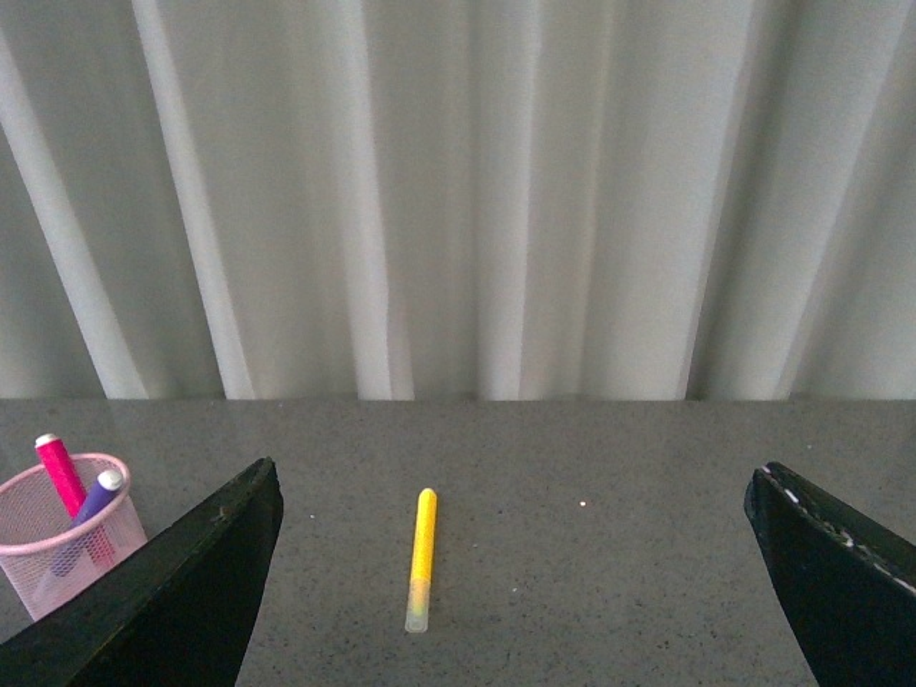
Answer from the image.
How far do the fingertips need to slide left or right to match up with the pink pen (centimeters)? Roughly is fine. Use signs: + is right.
-29

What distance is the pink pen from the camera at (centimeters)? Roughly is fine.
39

